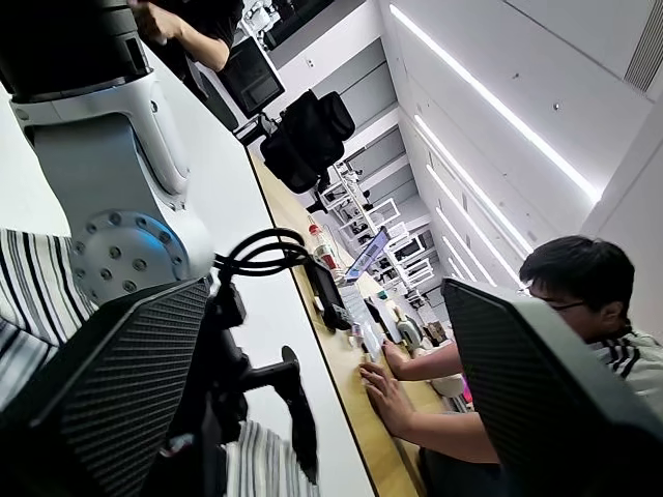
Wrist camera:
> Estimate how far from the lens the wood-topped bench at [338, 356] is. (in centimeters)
roughly 65.6 centimeters
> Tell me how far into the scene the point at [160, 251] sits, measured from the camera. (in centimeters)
roughly 17.8 centimeters
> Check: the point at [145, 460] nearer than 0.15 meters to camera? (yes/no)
yes
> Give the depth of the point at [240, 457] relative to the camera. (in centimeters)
roughly 28.5 centimeters
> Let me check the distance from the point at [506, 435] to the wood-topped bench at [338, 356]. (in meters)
roughly 0.604 meters
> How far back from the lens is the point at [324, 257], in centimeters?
roughly 88.5 centimeters
